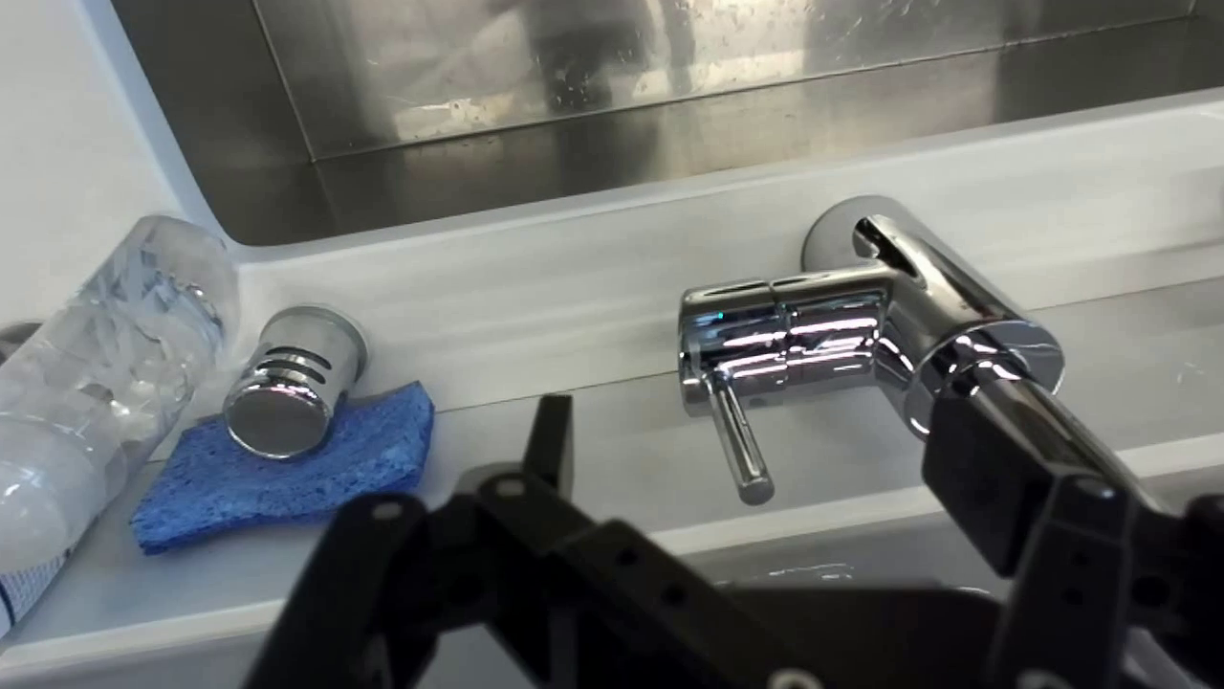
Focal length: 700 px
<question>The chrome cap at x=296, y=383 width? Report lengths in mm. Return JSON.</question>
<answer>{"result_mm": 38}</answer>
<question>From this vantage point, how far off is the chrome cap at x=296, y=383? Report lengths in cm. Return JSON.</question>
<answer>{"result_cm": 26.8}</answer>
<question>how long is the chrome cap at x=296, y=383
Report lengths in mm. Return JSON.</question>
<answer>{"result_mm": 67}</answer>
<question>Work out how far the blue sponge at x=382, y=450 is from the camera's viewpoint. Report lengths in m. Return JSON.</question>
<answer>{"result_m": 0.279}</answer>
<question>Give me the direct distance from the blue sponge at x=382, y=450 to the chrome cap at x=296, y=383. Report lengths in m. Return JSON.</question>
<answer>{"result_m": 0.041}</answer>
